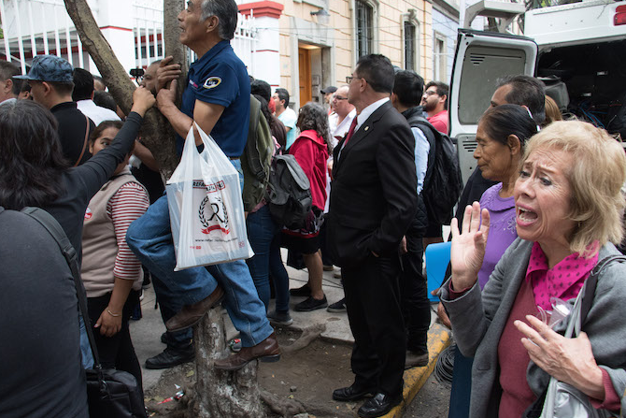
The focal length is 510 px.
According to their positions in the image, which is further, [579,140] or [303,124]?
[303,124]

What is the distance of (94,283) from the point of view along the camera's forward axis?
2.59 metres

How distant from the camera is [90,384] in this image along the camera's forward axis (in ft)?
5.79

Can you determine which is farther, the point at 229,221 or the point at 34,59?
the point at 34,59

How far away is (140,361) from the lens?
382 cm

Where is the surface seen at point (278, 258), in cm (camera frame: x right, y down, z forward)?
(-29, 42, 425)

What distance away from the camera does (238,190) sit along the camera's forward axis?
2352 millimetres

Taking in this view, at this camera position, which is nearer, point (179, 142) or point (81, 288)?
point (81, 288)

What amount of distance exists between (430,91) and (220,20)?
4989mm

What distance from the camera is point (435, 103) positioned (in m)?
6.96

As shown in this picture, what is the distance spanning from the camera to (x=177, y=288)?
2.49 meters

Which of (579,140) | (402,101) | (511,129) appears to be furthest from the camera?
(402,101)

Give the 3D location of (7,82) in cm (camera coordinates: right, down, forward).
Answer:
(-258, -107, 428)

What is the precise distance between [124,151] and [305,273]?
373 centimetres

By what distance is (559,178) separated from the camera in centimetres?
154

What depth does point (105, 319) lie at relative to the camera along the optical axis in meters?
2.56

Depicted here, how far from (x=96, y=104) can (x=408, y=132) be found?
11.5ft

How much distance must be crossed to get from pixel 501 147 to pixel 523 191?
77cm

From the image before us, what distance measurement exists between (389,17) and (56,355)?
618 inches

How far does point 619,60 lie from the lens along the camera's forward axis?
6638mm

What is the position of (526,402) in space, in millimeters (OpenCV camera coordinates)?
(700, 634, 1659)

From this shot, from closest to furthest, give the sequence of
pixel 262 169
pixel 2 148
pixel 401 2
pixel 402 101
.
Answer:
pixel 2 148 → pixel 262 169 → pixel 402 101 → pixel 401 2

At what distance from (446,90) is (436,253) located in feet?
17.3
